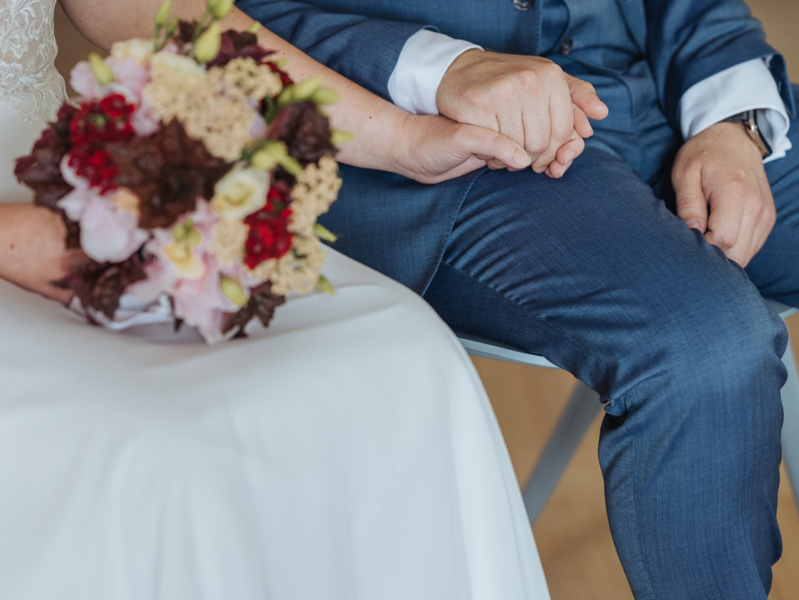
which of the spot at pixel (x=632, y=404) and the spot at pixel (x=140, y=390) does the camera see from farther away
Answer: Farther: the spot at pixel (x=632, y=404)
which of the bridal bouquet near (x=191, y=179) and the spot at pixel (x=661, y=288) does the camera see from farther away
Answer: Farther: the spot at pixel (x=661, y=288)
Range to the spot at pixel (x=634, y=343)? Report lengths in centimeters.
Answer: That's 117.6 centimetres.
